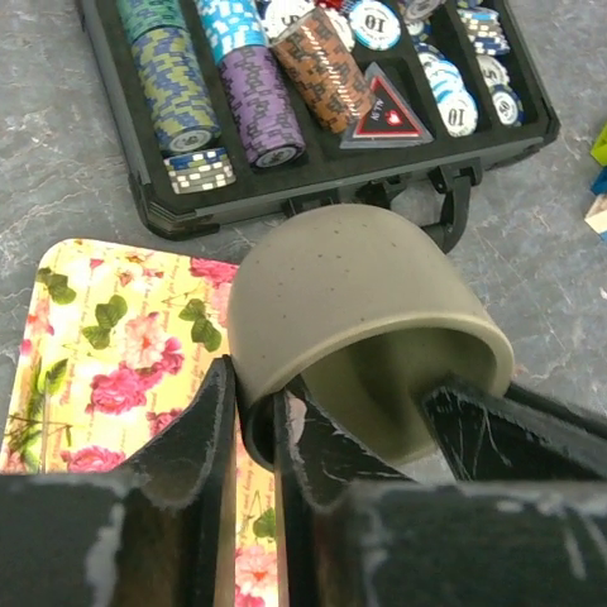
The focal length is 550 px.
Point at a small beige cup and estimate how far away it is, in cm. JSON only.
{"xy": [357, 315], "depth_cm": 11.0}
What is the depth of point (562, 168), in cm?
49.0
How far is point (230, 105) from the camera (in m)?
0.346
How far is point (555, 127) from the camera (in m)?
0.426
